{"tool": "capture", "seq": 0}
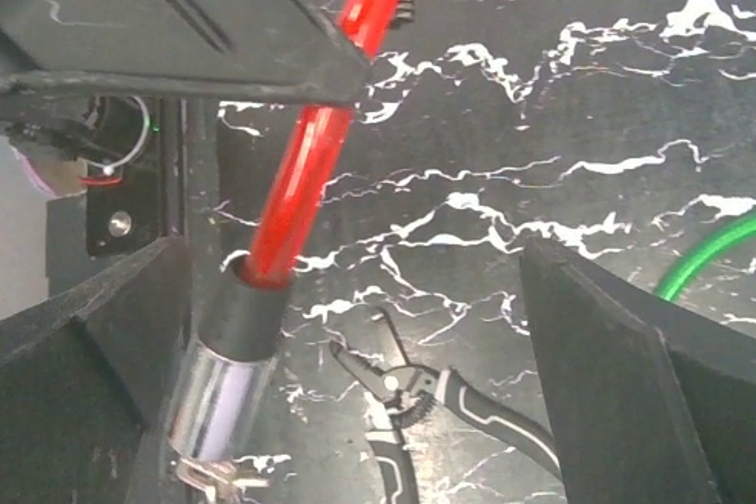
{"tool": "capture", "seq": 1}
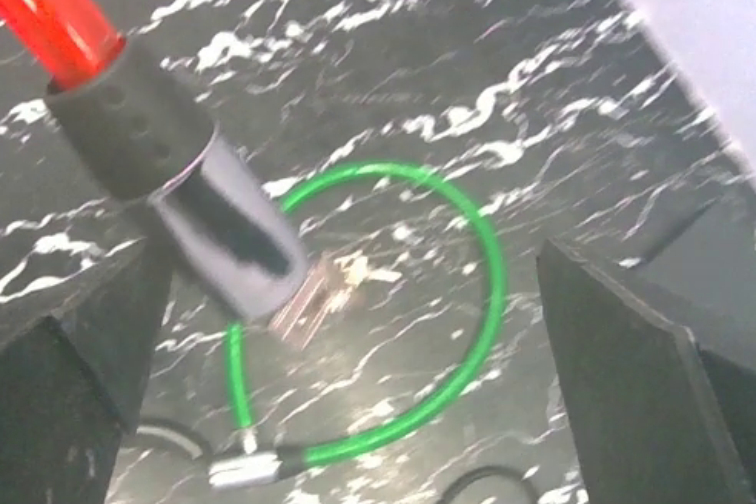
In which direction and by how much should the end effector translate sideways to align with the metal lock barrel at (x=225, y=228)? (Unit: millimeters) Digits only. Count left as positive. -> 23
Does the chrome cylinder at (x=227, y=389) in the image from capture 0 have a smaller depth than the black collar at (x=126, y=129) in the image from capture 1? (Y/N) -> N.
